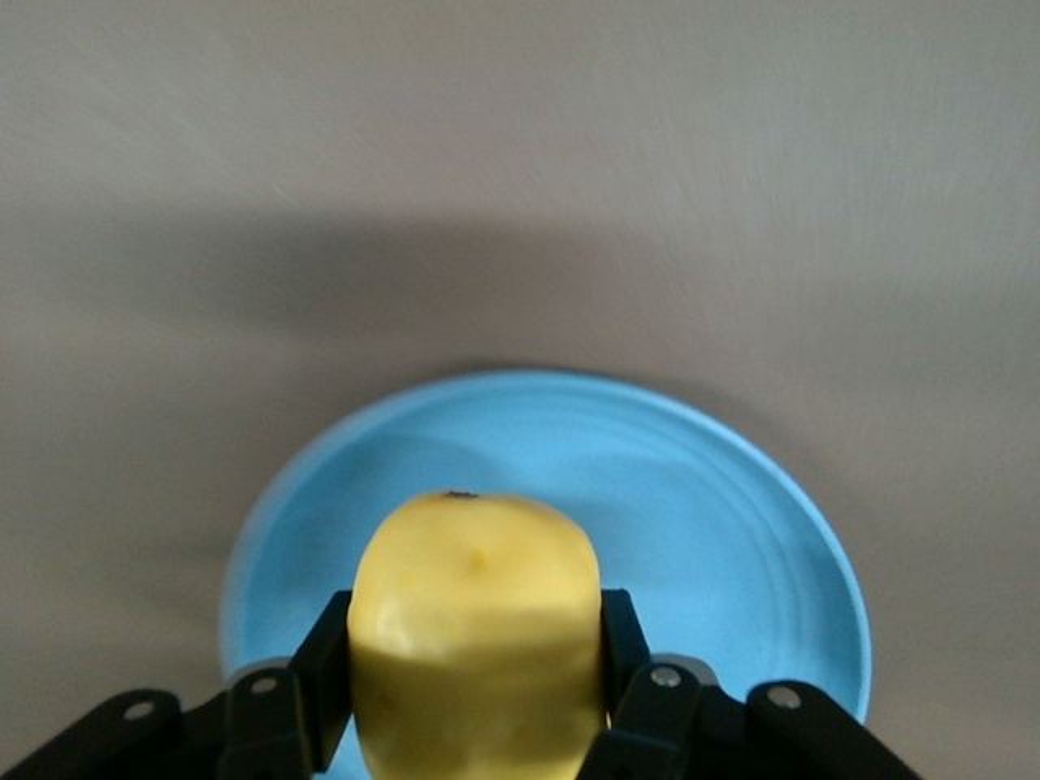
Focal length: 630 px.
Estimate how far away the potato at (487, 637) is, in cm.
13.5
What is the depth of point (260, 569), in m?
0.20
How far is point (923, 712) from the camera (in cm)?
21.3
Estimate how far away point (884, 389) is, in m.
0.19
